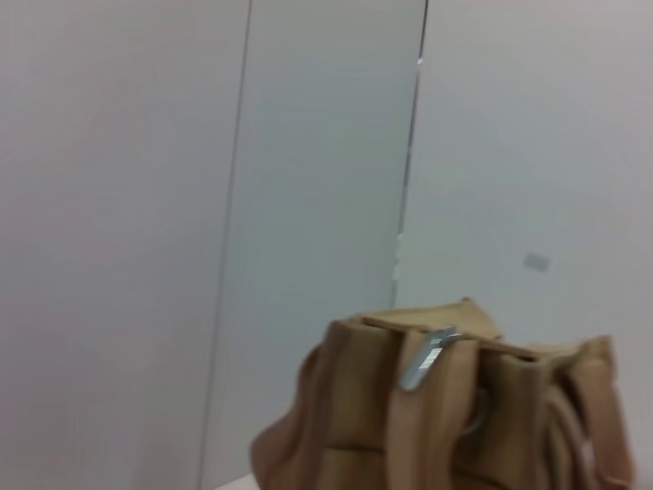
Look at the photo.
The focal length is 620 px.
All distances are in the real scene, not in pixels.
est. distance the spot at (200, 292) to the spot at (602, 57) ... 0.608 m.
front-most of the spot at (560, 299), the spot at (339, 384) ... The spot at (339, 384).
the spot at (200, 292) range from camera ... 0.560 m.
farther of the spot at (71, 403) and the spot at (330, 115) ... The spot at (330, 115).
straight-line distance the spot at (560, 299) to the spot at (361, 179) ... 0.305 m.
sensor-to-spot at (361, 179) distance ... 0.819 m.
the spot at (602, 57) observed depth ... 0.812 m.
